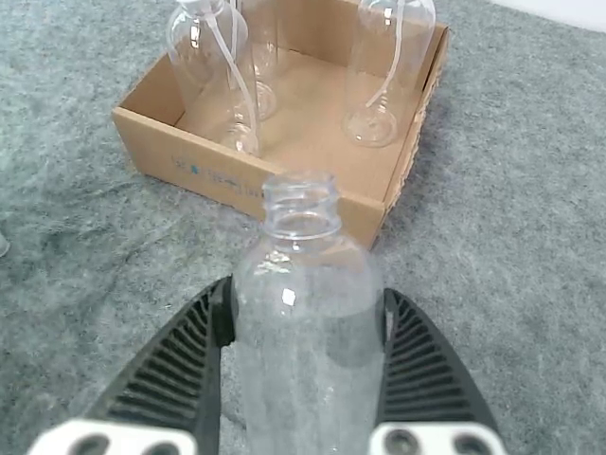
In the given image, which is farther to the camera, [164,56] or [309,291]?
[164,56]

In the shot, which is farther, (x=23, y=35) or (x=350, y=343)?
(x=23, y=35)

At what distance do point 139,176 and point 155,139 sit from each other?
0.171 feet

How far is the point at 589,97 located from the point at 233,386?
33.0cm

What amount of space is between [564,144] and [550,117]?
0.027m

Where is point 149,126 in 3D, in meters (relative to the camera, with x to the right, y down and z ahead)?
(-0.084, -0.053, 0.221)

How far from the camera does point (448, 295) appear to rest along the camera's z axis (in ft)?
0.782

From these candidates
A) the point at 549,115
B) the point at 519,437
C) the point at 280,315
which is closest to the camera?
the point at 280,315

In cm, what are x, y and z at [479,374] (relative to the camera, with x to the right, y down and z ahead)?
(8.5, 7.4, 21.7)

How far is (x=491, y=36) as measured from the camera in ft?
1.201

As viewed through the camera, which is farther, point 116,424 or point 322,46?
point 322,46

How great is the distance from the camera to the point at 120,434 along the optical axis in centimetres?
7.4

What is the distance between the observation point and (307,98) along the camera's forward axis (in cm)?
31.0

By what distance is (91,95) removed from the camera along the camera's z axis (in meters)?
0.304

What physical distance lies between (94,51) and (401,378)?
0.341m

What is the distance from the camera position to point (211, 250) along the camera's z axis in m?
0.247

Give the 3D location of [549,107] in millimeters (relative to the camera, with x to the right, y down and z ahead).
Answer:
(177, -90, 320)

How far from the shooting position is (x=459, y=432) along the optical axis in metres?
0.075

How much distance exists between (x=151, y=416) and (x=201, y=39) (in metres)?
0.177

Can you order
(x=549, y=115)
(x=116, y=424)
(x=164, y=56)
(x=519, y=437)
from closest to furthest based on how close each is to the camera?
(x=116, y=424)
(x=519, y=437)
(x=164, y=56)
(x=549, y=115)

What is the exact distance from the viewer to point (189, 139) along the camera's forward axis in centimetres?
21.6

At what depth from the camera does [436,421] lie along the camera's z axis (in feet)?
0.269

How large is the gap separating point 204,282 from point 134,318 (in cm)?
4.0
